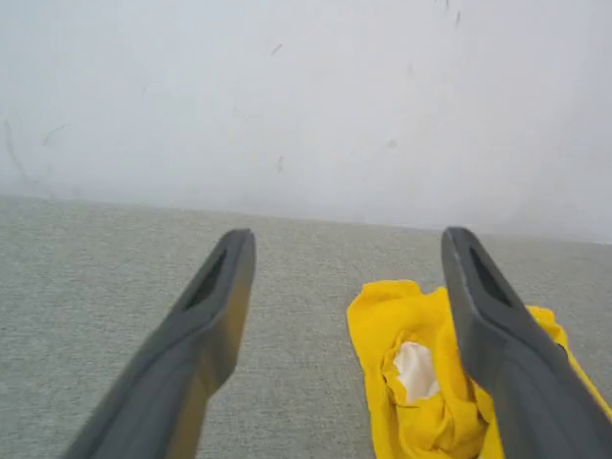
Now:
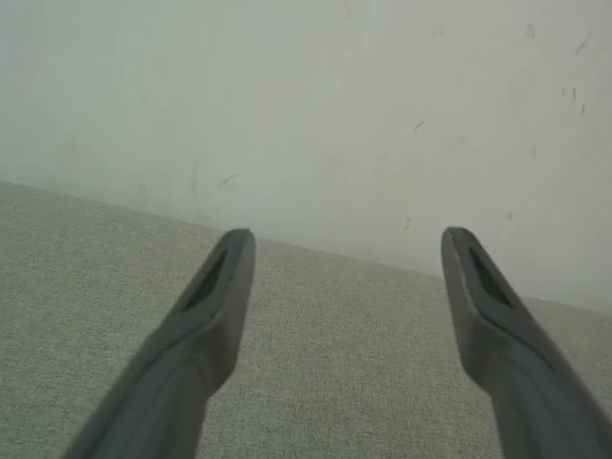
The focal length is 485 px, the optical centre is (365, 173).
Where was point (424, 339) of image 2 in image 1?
[282, 306]
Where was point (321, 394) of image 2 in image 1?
hidden
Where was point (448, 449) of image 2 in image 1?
[297, 446]
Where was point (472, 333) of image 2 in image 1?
on the gripper
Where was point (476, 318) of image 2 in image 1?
on the gripper
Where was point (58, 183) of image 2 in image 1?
out of view
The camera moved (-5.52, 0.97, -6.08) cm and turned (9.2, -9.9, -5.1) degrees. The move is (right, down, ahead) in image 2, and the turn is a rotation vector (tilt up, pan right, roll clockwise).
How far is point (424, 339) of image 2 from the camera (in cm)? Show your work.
Match in image 1: (282, 306)
Lens distortion: small
Corrected for the turn = (282, 306) rotated by (-9.2, 9.9, 5.1) degrees = (349, 387)
Parallax in x = 349 - 424 = -75 px
Pixels from centre = 349 - 365 = -16 px
Depth = (focal length × move right - pixels from centre × move ahead) / parallax = (485 × (-5.52) - (-16) × (-6.08)) / (-75) = (-2677.2 - 97.28) / (-75) = -2774.48 / (-75) = 37.0 cm
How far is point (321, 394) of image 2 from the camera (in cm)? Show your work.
Match in image 1: hidden, so can't triangulate
Estimated depth ≈ 28.5 cm
